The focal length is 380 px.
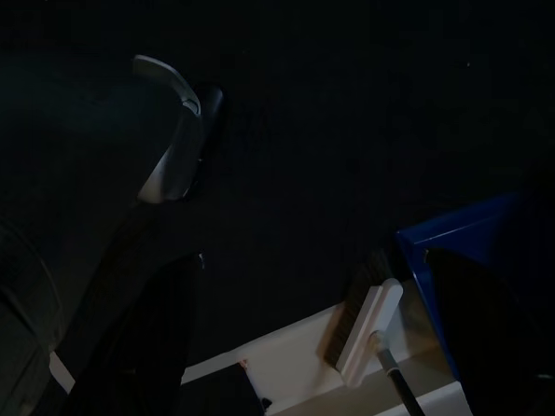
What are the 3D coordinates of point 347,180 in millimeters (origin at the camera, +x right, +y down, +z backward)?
(114, -45, -606)

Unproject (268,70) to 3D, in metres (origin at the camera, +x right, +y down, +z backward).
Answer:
(-0.015, -0.210, -0.558)

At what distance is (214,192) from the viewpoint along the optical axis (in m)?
0.61

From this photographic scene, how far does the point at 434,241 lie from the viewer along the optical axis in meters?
0.62

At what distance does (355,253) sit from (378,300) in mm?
99

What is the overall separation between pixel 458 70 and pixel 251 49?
0.33 m

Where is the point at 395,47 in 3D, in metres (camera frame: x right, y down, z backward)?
(0.180, -0.246, -0.555)

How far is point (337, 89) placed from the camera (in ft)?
1.87

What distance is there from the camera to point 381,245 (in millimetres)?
623

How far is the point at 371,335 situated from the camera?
1.778 ft

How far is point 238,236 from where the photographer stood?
0.62 m

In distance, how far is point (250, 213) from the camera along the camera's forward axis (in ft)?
2.01

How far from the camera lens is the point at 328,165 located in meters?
0.60

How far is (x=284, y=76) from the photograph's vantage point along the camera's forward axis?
560 millimetres

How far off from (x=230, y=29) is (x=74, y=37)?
8.97 inches

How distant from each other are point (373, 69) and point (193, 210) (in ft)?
1.20

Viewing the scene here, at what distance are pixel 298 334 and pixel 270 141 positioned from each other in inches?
13.11

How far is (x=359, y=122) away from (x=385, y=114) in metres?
0.04
